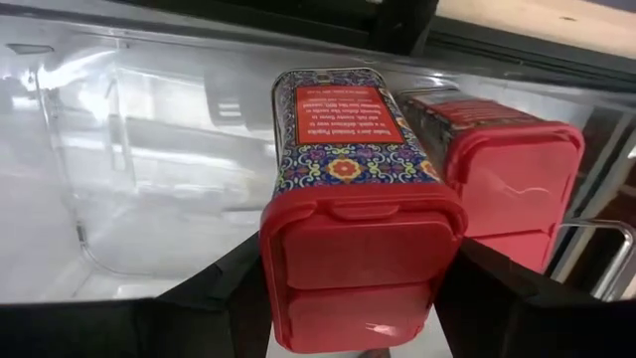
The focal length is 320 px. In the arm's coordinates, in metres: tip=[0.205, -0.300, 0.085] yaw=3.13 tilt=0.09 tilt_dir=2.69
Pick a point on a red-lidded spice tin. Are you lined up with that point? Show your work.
Red-lidded spice tin: pixel (348, 210)
Where the gripper would land: (353, 235)
Gap right in the image ~ -0.007 m
Gap up in the image ~ 0.029 m
Image right, in the arm's axes = (cos(yaw), sin(yaw)) = (cos(3.13), sin(3.13)) = (-1.000, 0.012)
Image up, in the arm's axes = (-sin(yaw), cos(yaw)) = (-0.012, -1.000)
Move = gap right * image right + gap up * image up = -0.007 * (-1.000, 0.012) + 0.029 * (-0.012, -1.000) = (0.007, -0.029) m
Target = tip + move = (0.205, -0.300) + (0.007, -0.029) = (0.212, -0.329) m
Length of the move = sqrt(0.007**2 + (-0.029)**2) = 0.030 m
Lined up (within 0.02 m)? 0.030 >= 0.02, so no
